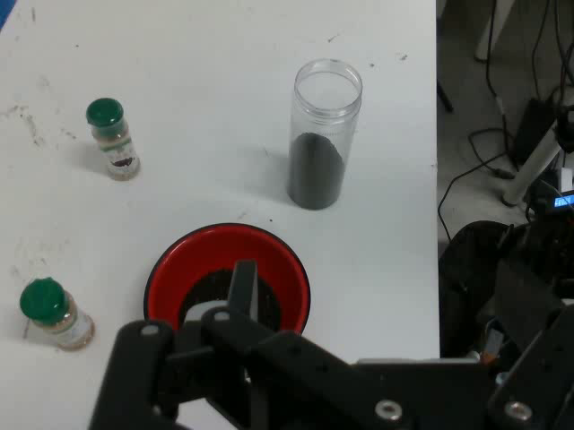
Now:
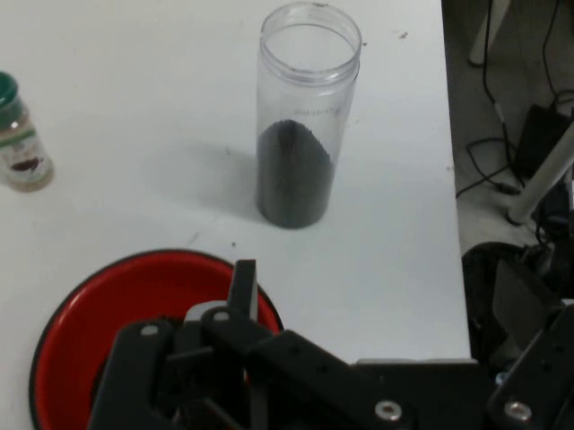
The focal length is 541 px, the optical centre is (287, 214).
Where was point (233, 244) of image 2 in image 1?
[270, 219]
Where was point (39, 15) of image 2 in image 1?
[119, 41]
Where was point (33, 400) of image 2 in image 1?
[147, 319]
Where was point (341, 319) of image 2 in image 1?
[347, 275]
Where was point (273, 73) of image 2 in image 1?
[303, 108]
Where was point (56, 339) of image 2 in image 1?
[158, 281]
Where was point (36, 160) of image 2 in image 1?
[130, 159]
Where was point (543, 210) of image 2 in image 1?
[534, 193]
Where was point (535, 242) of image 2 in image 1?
[525, 221]
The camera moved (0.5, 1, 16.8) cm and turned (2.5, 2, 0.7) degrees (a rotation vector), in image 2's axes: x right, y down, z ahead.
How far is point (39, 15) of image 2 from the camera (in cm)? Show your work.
Same point in image 1: (119, 41)
Lens distortion: small
Without the rotation = (119, 41) rotated by (-2.5, -2, -0.7) degrees = (98, 67)
Disparity in x = 98 - 39 = 59 px
Pixels from centre = 98 - 287 = -189 px
Depth = (focal length * move right - pixels from centre * move ahead) / disparity = (541 * 0.5 - (-189) * 16.8) / 59 = (270.5 - (-3175.2)) / 59 = 3445.7 / 59 = 58.4 cm
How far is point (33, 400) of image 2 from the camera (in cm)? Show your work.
Same point in image 1: (147, 319)
Lens distortion: small
Without the rotation = (147, 319) rotated by (-2.5, -2, -0.7) degrees = (127, 347)
Disparity in x = 127 - 33 = 94 px
Pixels from centre = 127 - 287 = -160 px
Depth = (focal length * move right - pixels from centre * move ahead) / disparity = (541 * 0.5 - (-160) * 16.8) / 94 = (270.5 - (-2688)) / 94 = 2958.5 / 94 = 31.5 cm
